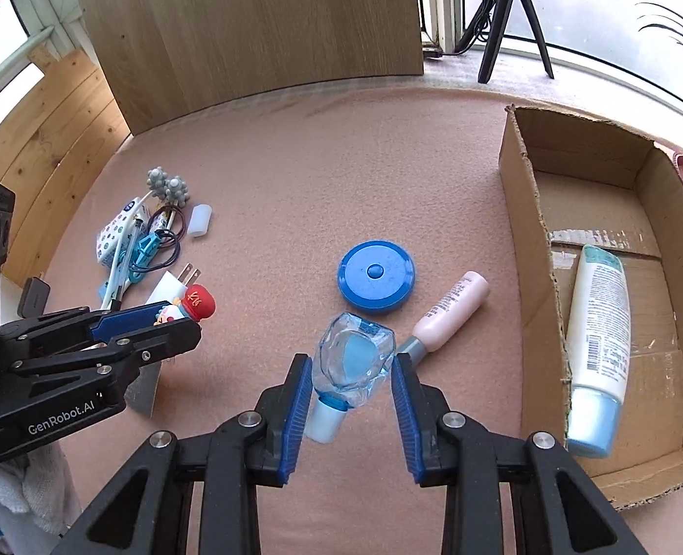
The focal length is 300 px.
Q: Of the spot at pixel (516, 185) and the spot at pixel (410, 533), is the latter farther from the camera?
A) Yes B) No
A: B
Q: Range to the spot at pixel (402, 204)?
A) 706 mm B) 401 mm C) 228 mm D) 129 mm
A: C
Q: Distance from camera to the spot at pixel (269, 377): does it exceed 100 mm?
A) Yes B) No
A: A
Q: Can you estimate how far the spot at pixel (554, 105) is from the spot at pixel (397, 243)?
A) 293 mm B) 612 mm C) 1276 mm
A: A
Q: Does the camera see the spot at pixel (397, 243) from a shorter distance than the spot at pixel (510, 272)?
A) No B) Yes
A: A
Q: distance from camera to the spot at pixel (554, 105)?
A) 399 mm B) 257 mm
A: B
Q: Now find how far the spot at pixel (410, 533) is from the spot at pixel (516, 185).
A) 229 mm B) 113 mm
A: A
Q: In three-dimensional space, how far apart are the spot at pixel (510, 272) and the spot at pixel (402, 204)?
A) 96 mm B) 165 mm C) 283 mm
A: A
